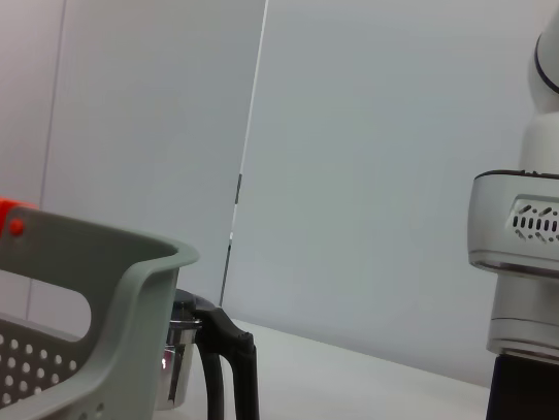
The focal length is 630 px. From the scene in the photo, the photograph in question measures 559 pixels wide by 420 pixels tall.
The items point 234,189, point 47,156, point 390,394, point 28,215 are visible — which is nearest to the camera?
point 28,215

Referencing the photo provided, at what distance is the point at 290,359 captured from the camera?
760 millimetres

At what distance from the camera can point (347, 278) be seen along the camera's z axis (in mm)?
846

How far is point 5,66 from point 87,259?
224 millimetres

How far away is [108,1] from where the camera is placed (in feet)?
1.831

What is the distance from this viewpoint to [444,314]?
2.668 feet

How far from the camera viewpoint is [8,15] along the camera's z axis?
46.5 cm

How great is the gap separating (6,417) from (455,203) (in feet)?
2.274

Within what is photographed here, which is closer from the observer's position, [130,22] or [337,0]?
[130,22]

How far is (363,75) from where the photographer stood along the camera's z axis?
81.6 centimetres

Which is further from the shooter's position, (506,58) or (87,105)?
(506,58)

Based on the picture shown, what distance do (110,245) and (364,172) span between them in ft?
1.810

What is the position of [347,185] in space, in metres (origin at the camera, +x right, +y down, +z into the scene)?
(0.090, -0.033, 0.835)

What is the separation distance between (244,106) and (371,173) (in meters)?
0.190

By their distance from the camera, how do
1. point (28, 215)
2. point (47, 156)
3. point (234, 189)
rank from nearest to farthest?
point (28, 215) → point (47, 156) → point (234, 189)

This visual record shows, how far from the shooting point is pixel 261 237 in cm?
87.3

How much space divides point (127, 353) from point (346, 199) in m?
0.623

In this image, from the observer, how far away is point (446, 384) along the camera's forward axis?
2.521 ft

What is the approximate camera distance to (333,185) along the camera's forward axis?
2.755 feet

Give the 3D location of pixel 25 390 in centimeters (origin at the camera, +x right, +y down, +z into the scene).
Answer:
(-13.5, 9.6, 33.6)

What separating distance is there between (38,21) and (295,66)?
406 mm

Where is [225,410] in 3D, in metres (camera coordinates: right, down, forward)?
(-0.045, 0.166, 0.522)

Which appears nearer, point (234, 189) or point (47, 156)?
point (47, 156)
